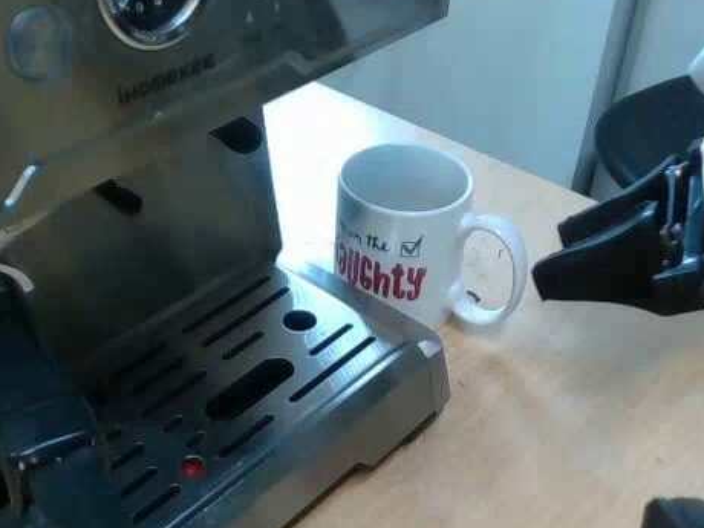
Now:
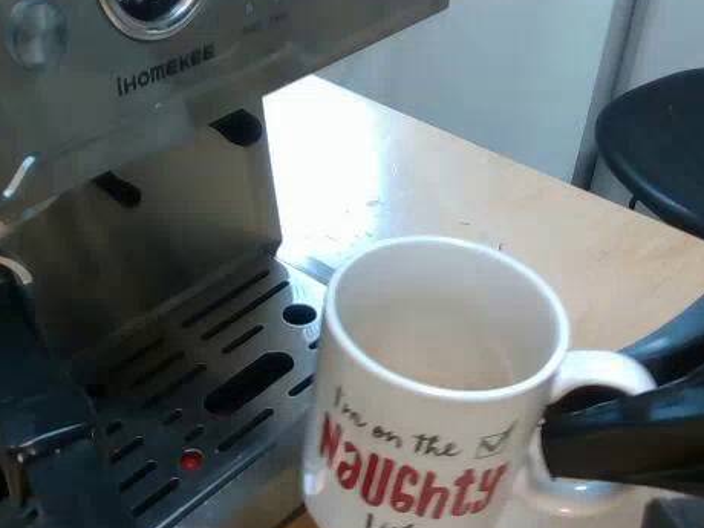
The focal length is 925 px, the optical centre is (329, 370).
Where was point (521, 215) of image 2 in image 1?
[520, 220]
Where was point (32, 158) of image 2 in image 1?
[34, 167]
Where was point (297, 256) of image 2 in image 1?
[297, 262]
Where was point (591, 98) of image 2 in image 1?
[591, 102]
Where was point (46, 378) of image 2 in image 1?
[47, 386]
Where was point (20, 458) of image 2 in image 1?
[21, 466]
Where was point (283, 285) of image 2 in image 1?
[284, 291]
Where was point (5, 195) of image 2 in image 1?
[6, 203]
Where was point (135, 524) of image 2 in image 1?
out of view
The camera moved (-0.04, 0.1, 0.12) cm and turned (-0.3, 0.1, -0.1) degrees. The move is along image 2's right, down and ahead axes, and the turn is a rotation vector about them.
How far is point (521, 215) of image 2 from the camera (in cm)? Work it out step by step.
Match in image 1: (520, 220)
Lens distortion: small
With the camera's turn undone = (520, 220) rotated by (0.3, -0.1, 0.1) degrees = (519, 215)
Shift in x = 519 - 521 = -2 px, too small to triangulate
Estimated depth: about 68.1 cm
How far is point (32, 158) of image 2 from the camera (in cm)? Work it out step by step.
Match in image 1: (34, 167)
Lens distortion: small
With the camera's turn undone = (34, 167) rotated by (0.3, -0.1, 0.1) degrees = (32, 161)
Shift in y = 161 - 158 = 3 px, too small to triangulate
Estimated depth: about 26.0 cm
